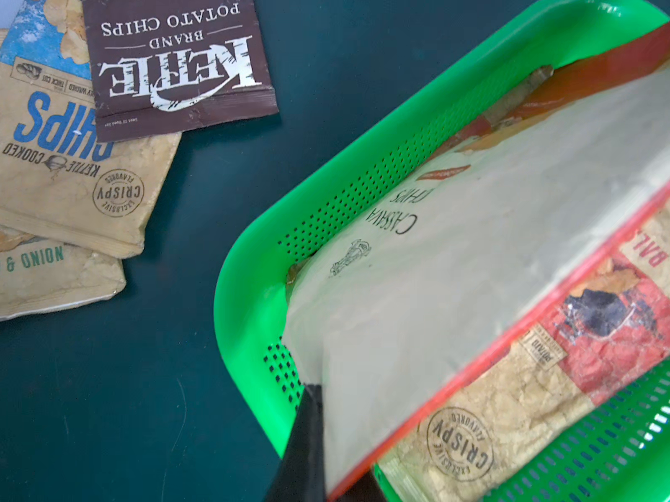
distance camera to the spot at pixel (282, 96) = 28.9 cm
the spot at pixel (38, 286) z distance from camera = 23.8 cm
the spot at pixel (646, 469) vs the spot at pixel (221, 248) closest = the spot at pixel (646, 469)
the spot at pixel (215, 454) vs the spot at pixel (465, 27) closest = the spot at pixel (215, 454)
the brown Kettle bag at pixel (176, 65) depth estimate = 26.8 cm
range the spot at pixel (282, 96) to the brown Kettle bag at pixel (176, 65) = 10.6 cm
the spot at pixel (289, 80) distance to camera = 29.1 cm
